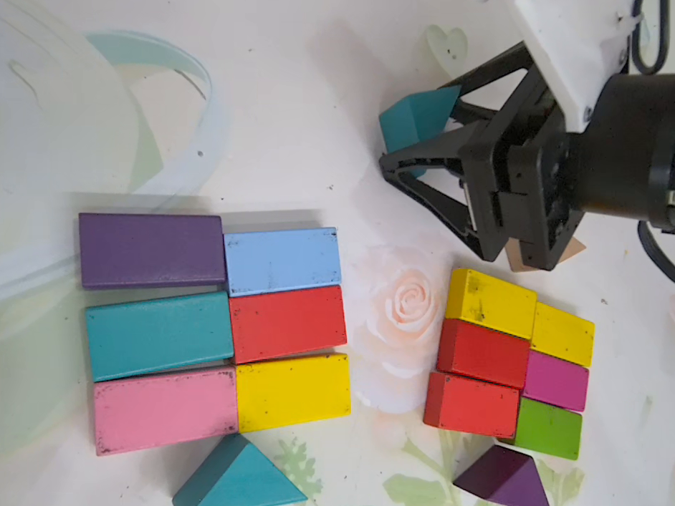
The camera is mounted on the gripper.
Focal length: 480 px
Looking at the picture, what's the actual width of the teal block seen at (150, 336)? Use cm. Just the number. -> 2.9
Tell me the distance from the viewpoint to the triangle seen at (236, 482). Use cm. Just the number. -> 20.9
